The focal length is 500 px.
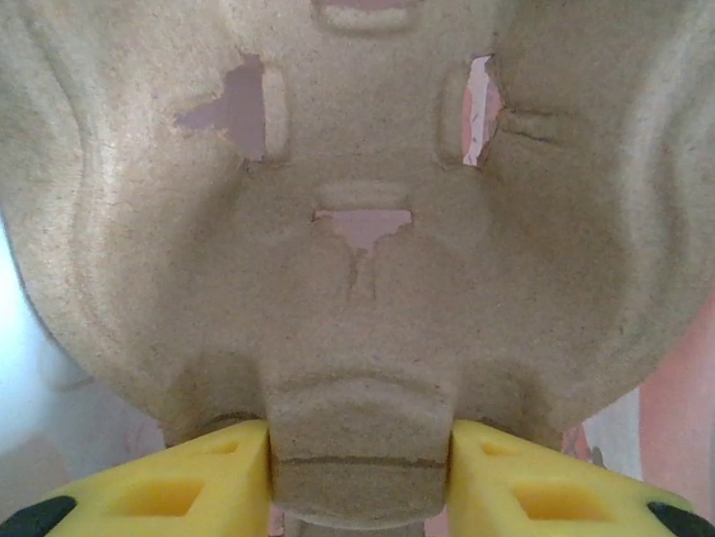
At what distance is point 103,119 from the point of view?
7.1 centimetres

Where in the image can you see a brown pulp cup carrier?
[352, 214]

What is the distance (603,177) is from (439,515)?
0.225 ft

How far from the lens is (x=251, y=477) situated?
75mm

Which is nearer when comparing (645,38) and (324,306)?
(645,38)

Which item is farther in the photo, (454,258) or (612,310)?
(454,258)

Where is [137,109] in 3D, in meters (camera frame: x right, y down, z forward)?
(-0.034, -0.025, 0.075)

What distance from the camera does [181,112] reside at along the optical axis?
8.3cm

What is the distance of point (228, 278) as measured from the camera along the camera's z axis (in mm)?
94

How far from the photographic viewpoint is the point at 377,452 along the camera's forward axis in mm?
84

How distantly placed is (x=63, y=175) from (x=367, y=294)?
0.05m

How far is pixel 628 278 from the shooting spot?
0.08 m

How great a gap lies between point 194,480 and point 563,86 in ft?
0.27

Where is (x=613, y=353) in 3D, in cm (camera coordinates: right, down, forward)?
(4.1, 1.4, 8.0)

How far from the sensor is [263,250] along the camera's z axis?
0.321 ft

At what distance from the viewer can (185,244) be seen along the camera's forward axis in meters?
0.09

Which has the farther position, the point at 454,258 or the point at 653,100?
the point at 454,258
